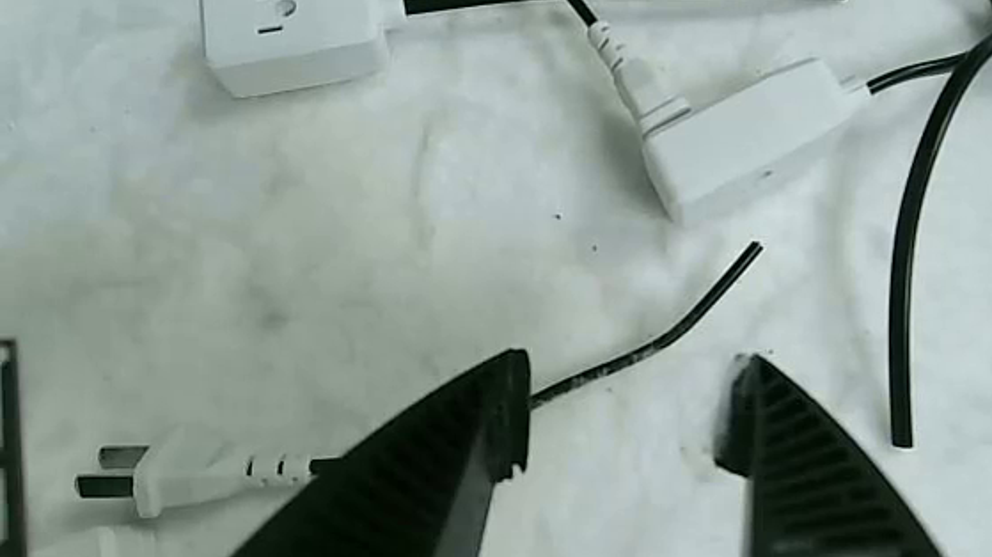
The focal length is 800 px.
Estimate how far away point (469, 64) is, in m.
0.245
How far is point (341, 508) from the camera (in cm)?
9.7
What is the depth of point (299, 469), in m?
0.212
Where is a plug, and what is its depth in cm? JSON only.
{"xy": [302, 27], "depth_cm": 23.0}
